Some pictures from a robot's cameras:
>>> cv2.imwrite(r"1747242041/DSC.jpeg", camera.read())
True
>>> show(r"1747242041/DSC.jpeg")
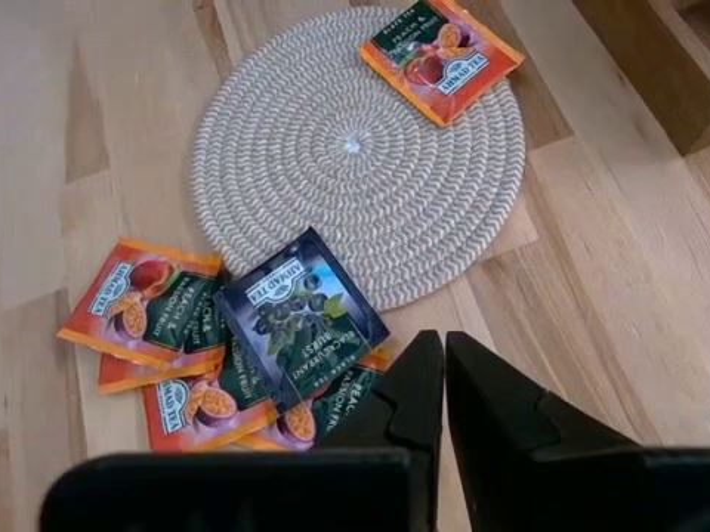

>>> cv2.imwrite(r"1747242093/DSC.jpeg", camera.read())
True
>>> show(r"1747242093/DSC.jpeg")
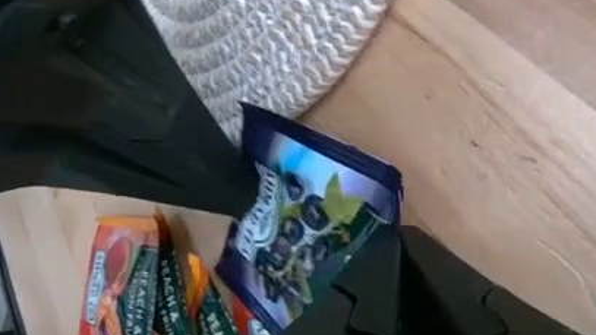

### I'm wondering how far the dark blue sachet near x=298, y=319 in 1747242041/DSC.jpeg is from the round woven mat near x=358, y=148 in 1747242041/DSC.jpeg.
105 millimetres

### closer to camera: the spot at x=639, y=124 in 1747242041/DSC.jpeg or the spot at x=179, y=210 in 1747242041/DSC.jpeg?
the spot at x=639, y=124 in 1747242041/DSC.jpeg

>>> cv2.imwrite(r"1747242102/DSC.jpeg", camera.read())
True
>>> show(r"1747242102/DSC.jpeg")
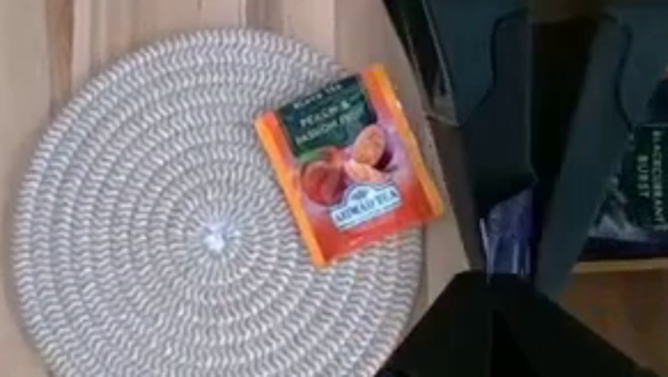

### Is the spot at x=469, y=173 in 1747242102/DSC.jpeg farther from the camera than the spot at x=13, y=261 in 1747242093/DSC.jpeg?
no

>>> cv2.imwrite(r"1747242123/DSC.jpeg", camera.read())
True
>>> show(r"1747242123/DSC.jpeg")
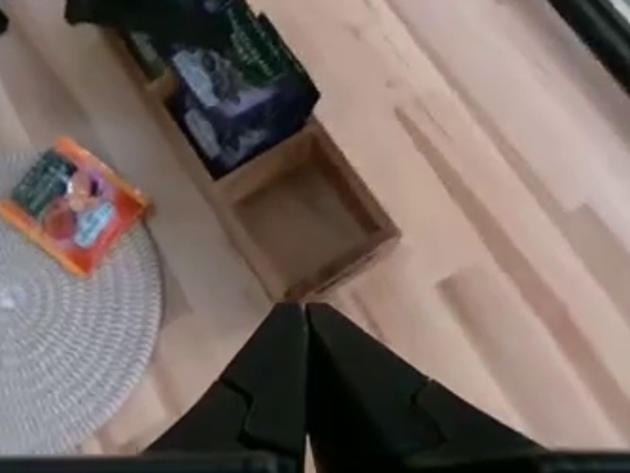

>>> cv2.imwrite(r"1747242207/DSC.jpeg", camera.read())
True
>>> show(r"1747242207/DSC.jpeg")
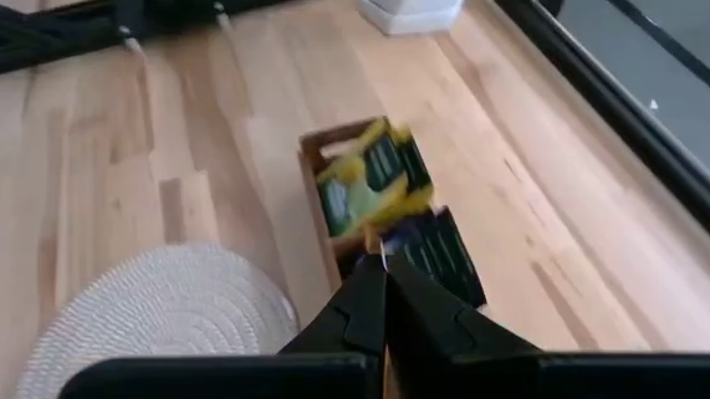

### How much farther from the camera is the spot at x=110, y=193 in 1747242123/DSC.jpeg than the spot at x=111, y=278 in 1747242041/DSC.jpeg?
98 millimetres

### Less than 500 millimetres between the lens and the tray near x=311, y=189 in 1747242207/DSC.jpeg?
yes

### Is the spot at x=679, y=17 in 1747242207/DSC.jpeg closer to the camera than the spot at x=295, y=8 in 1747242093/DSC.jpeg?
no

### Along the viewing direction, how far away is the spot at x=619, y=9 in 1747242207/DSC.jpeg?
1784 millimetres

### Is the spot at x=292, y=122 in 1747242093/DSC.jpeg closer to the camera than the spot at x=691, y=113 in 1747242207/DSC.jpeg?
yes

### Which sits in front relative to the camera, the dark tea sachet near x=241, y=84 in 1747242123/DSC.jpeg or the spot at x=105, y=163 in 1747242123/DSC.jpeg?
the dark tea sachet near x=241, y=84 in 1747242123/DSC.jpeg

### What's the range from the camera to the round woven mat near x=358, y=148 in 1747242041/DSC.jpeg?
280 millimetres

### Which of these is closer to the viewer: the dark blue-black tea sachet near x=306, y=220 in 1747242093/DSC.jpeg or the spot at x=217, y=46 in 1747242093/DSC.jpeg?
the dark blue-black tea sachet near x=306, y=220 in 1747242093/DSC.jpeg

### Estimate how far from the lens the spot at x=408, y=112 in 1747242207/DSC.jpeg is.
394 millimetres

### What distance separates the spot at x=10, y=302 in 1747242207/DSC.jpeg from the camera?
307 millimetres

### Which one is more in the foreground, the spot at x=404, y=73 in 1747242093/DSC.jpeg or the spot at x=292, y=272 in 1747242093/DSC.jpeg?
the spot at x=404, y=73 in 1747242093/DSC.jpeg

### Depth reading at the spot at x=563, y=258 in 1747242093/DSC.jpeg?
88 millimetres

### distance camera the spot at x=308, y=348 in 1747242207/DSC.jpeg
59 millimetres

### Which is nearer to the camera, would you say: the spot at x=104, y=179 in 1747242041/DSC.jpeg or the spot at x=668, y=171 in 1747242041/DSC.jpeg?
the spot at x=668, y=171 in 1747242041/DSC.jpeg

